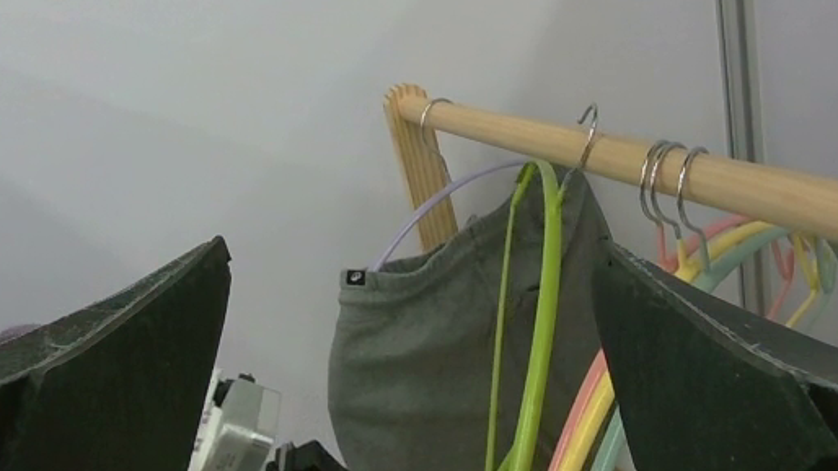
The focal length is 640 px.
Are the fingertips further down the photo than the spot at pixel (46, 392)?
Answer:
Nope
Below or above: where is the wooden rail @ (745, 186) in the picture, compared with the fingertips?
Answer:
Above
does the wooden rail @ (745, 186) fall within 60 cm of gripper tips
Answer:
Yep
